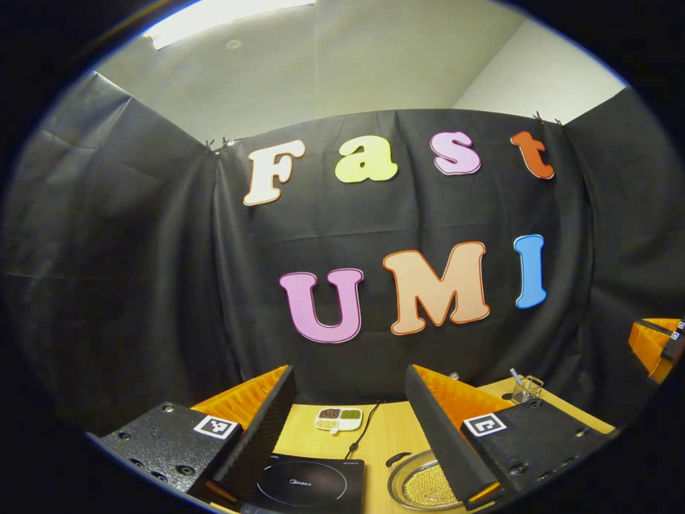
- Report the depth value at the point at (x=223, y=179). Answer in centimetres.
= 91.0
- Report the depth value at the point at (x=186, y=415). Answer in centimetres.
= 5.9
- Report the depth value at the point at (x=500, y=281). Answer in centimetres.
= 66.0
- Report the depth value at the point at (x=299, y=377). Answer in centimetres.
= 78.0
- Report the depth value at the point at (x=519, y=184). Answer in centimetres.
= 66.0
- Report the depth value at the point at (x=276, y=171). Answer in centimetres.
= 86.1
- Distance of the point at (x=186, y=415) relative to the point at (x=299, y=377)? Answer in centimetres.
= 85.2
- Could you estimate how far the point at (x=378, y=235) is from the camera? Answer in centimetres.
= 74.0
